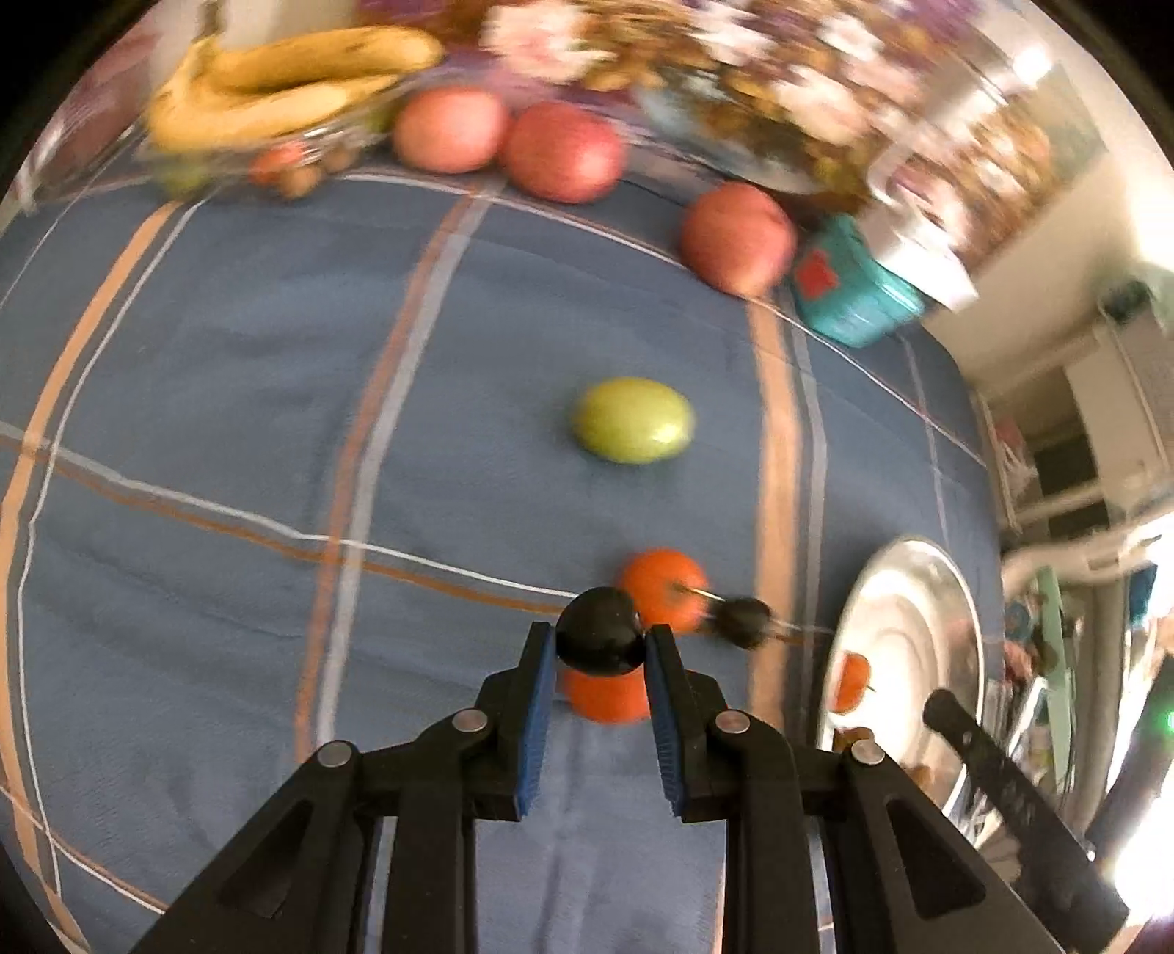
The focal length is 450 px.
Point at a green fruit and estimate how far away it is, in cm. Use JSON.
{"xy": [629, 419], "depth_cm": 18.4}
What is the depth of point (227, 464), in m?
0.143
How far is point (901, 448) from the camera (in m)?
0.317
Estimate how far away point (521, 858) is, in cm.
14.8
